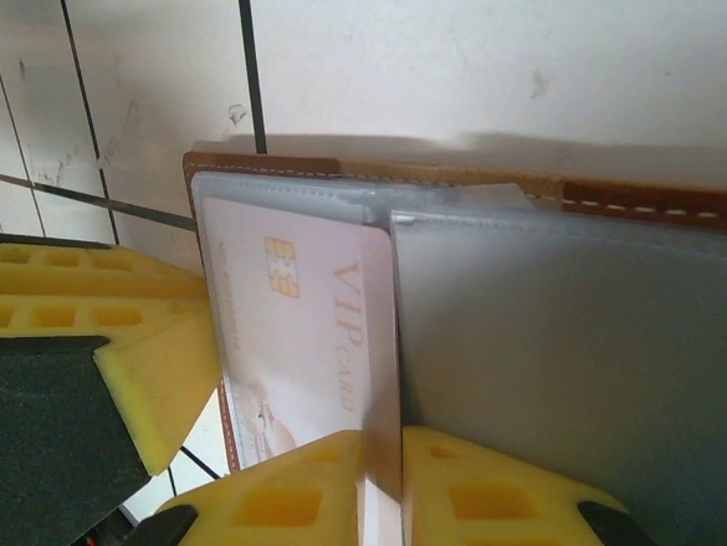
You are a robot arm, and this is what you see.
How much depth separates pixel 505,177 from pixel 216,370? -> 2 in
How much depth separates pixel 598,353 from pixel 168,285? -> 3 in
Does pixel 467,72 sit beyond the 2 in mark from the camera? Yes or no? -> Yes
the depth at pixel 134,414? -> 4 in
Please tell me the depth of pixel 259,133 as seen from the camera. -> 4 in
I need the actual distance from pixel 598,353 to pixel 259,133, not the on-screen one. -> 3 in
